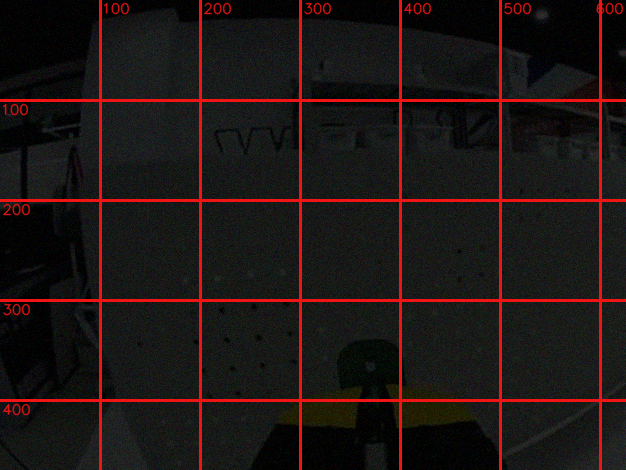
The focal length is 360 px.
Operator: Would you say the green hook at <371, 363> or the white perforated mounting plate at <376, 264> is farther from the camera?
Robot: white perforated mounting plate
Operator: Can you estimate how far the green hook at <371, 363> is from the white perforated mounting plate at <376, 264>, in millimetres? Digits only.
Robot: 166
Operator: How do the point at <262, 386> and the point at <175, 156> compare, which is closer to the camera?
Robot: point at <262, 386>
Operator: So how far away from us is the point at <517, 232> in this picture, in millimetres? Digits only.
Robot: 305
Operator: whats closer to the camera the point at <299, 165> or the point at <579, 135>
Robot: point at <299, 165>
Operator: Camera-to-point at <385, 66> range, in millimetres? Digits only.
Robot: 2699
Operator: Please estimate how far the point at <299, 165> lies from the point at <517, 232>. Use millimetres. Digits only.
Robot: 219
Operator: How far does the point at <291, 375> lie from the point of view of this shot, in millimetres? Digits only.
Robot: 284
